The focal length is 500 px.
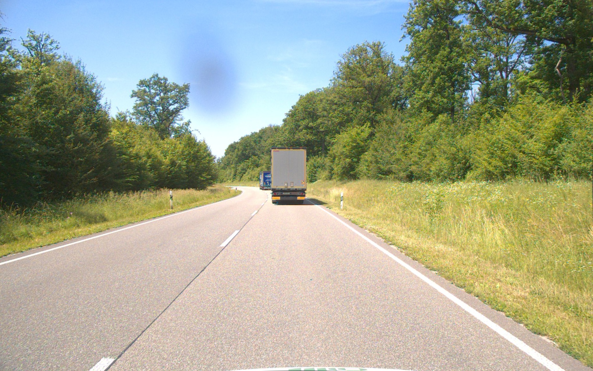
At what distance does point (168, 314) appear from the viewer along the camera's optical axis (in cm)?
577

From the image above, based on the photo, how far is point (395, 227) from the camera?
58.5ft

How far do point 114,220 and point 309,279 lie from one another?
14.7 meters

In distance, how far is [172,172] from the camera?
57.0m

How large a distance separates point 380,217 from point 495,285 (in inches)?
645

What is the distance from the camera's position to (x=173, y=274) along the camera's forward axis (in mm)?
8396

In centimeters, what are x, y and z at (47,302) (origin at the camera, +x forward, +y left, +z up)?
(634, 323, -146)

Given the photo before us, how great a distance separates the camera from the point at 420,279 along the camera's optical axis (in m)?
8.14

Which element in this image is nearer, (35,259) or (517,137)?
(35,259)

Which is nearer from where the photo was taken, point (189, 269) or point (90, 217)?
point (189, 269)

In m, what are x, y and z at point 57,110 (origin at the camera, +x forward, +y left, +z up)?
(28.54, 13.96, 3.94)

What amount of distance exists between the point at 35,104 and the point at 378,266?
2432 cm

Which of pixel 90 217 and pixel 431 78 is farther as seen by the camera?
pixel 431 78

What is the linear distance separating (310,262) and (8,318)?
5407 millimetres

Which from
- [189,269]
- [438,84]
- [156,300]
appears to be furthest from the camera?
[438,84]

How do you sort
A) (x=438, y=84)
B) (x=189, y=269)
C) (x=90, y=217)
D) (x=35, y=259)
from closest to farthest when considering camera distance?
1. (x=189, y=269)
2. (x=35, y=259)
3. (x=90, y=217)
4. (x=438, y=84)

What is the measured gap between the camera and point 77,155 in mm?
27462

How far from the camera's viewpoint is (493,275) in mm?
8691

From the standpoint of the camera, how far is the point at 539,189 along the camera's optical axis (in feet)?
53.1

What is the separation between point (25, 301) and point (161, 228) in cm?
1022

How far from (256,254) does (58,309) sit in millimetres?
5071

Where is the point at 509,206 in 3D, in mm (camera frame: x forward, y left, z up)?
(15847, -6606, -730)

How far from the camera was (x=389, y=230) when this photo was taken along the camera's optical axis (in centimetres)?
1598
